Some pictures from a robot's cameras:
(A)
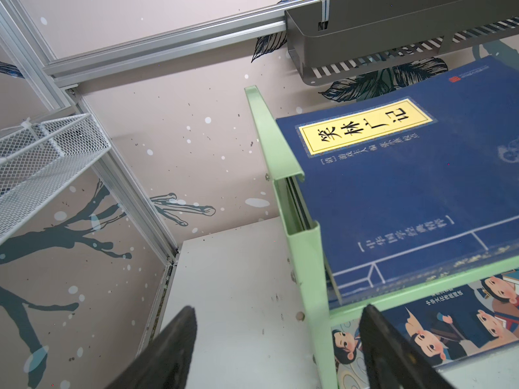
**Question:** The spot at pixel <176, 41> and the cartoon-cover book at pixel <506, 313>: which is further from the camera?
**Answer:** the spot at pixel <176, 41>

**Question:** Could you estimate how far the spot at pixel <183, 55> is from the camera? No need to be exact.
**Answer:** 0.38 m

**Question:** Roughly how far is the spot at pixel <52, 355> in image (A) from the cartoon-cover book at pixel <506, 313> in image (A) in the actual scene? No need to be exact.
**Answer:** 0.56 m

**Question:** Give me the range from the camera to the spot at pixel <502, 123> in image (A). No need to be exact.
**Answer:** 0.13 m

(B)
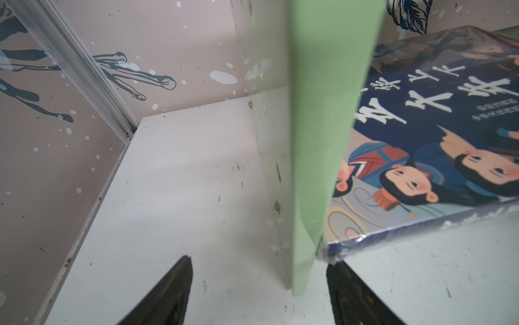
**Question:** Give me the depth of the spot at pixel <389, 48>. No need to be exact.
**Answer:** 0.19 m

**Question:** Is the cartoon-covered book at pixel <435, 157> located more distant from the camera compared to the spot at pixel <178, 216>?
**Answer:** no

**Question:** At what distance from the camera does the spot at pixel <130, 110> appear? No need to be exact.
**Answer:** 0.46 m

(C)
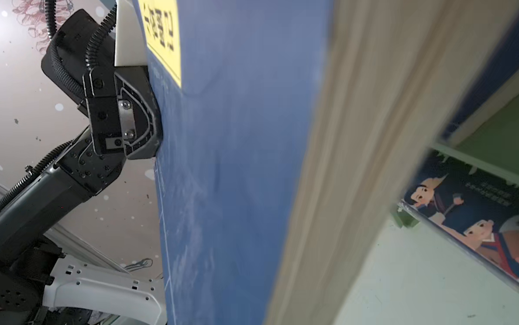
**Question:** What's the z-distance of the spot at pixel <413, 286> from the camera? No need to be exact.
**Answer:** 0.43 m

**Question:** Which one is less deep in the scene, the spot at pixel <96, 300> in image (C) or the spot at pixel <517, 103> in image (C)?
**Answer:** the spot at pixel <517, 103> in image (C)

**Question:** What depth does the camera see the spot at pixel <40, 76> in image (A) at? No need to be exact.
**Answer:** 0.38 m

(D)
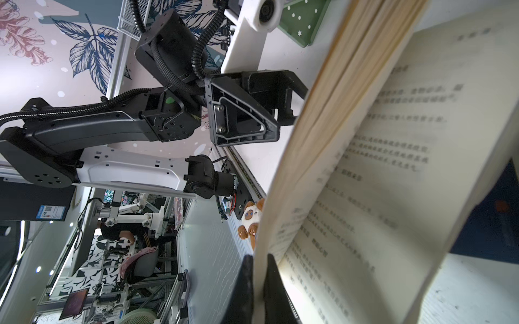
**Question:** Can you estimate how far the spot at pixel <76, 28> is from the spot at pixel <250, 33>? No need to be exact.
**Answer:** 0.62 m

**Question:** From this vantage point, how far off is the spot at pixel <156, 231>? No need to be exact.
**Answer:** 1.27 m

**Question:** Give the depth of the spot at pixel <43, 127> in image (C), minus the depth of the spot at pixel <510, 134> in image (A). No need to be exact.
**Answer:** 0.49 m

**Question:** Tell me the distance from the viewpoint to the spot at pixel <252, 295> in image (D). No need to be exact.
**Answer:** 0.07 m

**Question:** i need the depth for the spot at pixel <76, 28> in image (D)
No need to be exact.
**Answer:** 0.50 m

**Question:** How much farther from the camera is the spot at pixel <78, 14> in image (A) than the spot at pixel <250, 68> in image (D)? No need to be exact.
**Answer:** 0.15 m

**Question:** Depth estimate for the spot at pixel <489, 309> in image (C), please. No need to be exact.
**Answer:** 0.37 m

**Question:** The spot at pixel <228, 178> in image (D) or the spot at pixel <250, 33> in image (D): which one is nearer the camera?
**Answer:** the spot at pixel <250, 33> in image (D)

